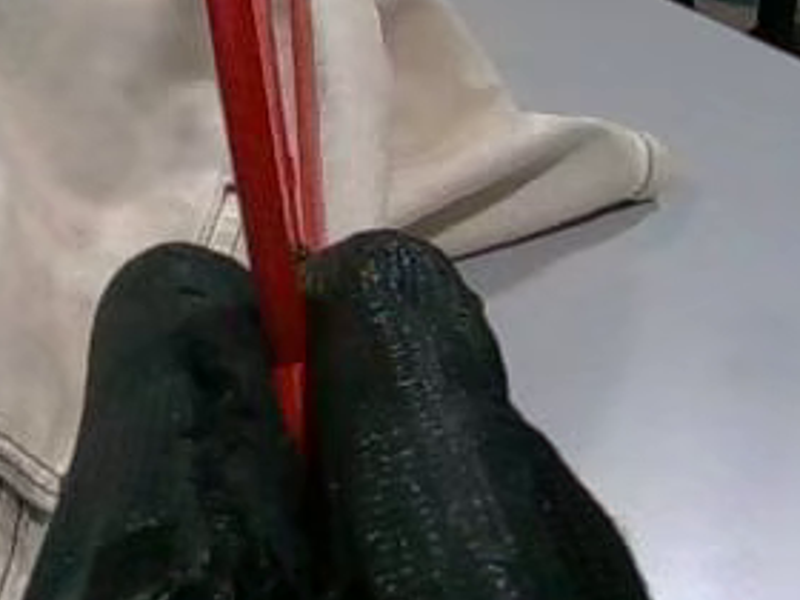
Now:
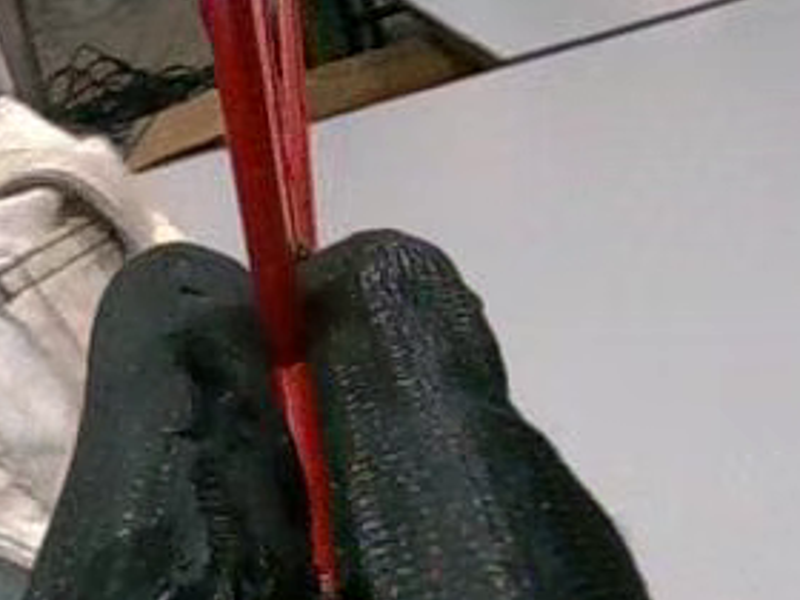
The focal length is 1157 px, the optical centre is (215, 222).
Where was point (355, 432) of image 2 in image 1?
on the gripper
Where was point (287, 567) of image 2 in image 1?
on the gripper
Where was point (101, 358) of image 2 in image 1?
on the gripper
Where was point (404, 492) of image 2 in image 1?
on the gripper
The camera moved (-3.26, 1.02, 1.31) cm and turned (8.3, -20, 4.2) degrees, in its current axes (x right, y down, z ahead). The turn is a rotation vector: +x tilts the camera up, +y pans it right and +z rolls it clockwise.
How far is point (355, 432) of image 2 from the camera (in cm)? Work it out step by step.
Match in image 1: it moves with the camera, so can't triangulate
Depth by eye ~ 6.9 cm
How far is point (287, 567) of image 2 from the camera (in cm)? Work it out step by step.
Match in image 1: it moves with the camera, so can't triangulate
Depth by eye ~ 6.1 cm
